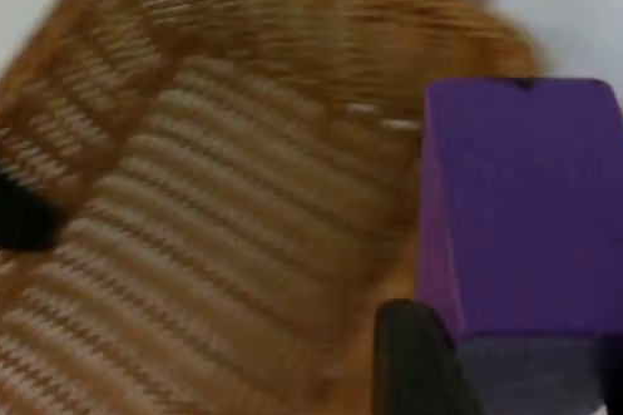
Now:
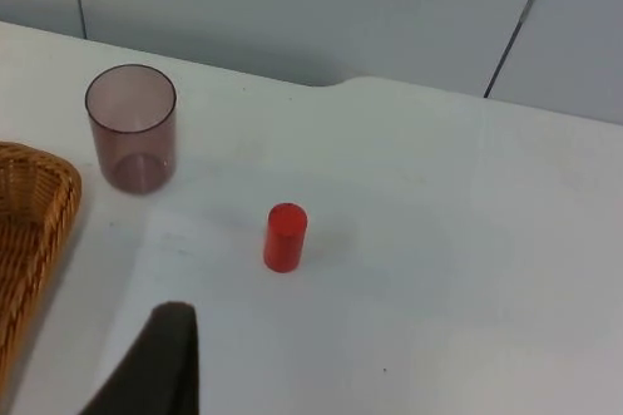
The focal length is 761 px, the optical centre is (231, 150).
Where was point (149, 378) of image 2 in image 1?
on the gripper
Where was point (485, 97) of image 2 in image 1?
out of view
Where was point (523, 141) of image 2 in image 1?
out of view
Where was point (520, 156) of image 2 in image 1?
out of view
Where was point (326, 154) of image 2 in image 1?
out of view
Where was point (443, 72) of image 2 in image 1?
out of view
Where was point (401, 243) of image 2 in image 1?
out of view
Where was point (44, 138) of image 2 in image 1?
out of view
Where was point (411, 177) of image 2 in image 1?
out of view
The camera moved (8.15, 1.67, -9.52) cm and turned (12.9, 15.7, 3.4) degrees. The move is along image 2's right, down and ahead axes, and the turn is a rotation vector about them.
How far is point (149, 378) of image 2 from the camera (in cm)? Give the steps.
In image 1: it moves with the camera, so can't triangulate
Estimated depth ≈ 8.9 cm
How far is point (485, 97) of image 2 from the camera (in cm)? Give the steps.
In image 1: out of view, so can't triangulate
Estimated depth ≈ 73.5 cm
